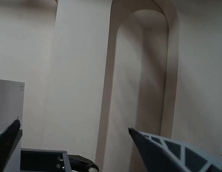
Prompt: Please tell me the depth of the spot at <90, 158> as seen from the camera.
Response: 5.0 feet

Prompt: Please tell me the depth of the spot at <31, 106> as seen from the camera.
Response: 4.9 feet

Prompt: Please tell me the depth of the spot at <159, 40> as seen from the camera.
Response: 6.6 feet

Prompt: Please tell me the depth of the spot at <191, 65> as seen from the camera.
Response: 6.4 feet

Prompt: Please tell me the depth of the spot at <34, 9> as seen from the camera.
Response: 4.9 feet

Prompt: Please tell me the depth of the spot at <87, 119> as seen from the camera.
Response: 4.9 feet

